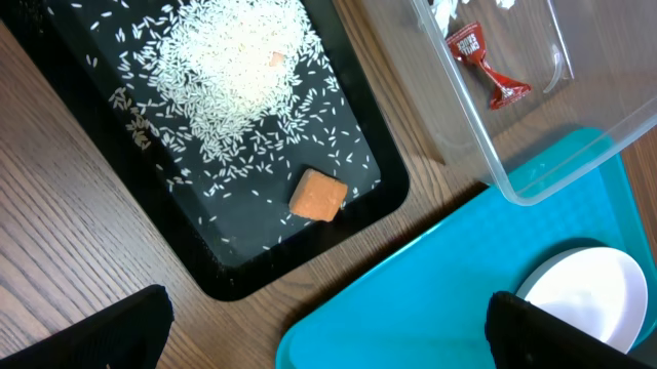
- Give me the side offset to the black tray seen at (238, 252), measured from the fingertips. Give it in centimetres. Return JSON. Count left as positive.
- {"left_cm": 8.0}
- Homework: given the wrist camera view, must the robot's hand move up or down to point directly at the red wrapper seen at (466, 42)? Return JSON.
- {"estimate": "up"}
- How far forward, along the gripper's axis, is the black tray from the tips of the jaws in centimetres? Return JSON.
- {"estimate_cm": 16.6}
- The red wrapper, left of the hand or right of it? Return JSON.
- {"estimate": "right"}
